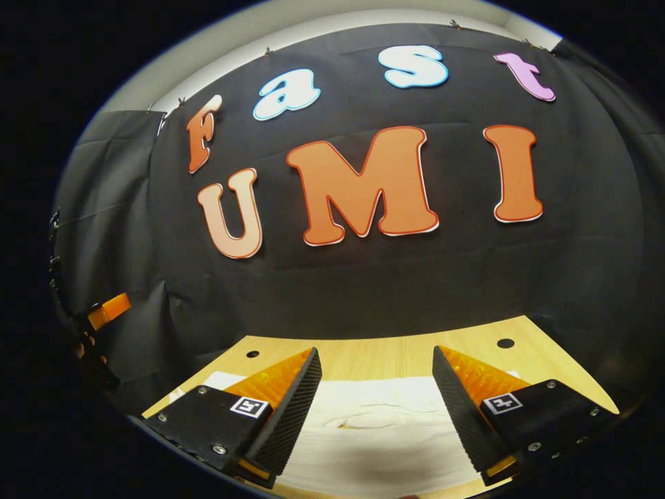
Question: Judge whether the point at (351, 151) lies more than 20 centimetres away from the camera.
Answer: yes

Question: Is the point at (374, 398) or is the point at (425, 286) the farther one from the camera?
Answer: point at (425, 286)

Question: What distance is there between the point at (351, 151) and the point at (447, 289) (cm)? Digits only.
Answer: 50.7

